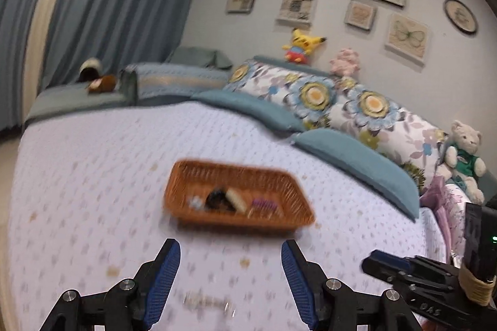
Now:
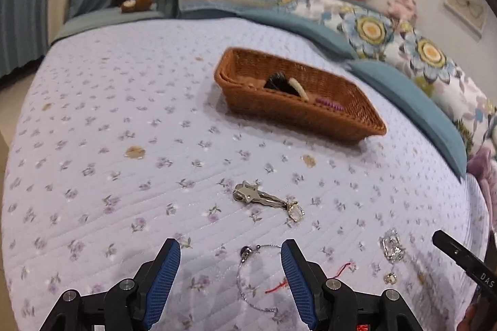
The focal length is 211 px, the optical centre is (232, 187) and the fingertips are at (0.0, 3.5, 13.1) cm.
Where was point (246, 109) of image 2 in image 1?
[193, 222]
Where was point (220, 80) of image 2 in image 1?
[168, 204]
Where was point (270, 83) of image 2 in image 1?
[210, 200]
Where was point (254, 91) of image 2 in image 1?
[195, 214]
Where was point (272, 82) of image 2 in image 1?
[211, 199]
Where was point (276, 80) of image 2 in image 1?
[215, 196]
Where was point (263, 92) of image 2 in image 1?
[202, 213]
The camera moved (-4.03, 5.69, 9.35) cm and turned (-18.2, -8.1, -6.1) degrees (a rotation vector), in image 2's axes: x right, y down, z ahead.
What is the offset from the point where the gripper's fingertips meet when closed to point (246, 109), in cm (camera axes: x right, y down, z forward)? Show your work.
Same point in image 1: (193, 222)
Lens distortion: too large to triangulate
Depth by eye ≈ 29.5 cm
Right of the camera ≈ 2.1 cm
Down from the camera ≈ -11.6 cm
From the fingertips = (right, down, depth) - fingertips = (2.1, -11.6, 29.5) - (0.0, 3.5, 13.1) = (2.1, -15.1, 16.4) cm
If I closed now, would that point be between the fingertips? no
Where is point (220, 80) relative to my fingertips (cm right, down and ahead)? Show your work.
Same point in image 1: (168, 204)
Lens distortion: too large to triangulate
Depth by eye ≈ 25.2 cm
Right of the camera ≈ -1.6 cm
Down from the camera ≈ -14.1 cm
From the fingertips = (right, down, depth) - fingertips = (-1.6, -14.1, 25.2) - (0.0, 3.5, 13.1) = (-1.6, -17.6, 12.1) cm
If I closed now, would that point be between the fingertips? no
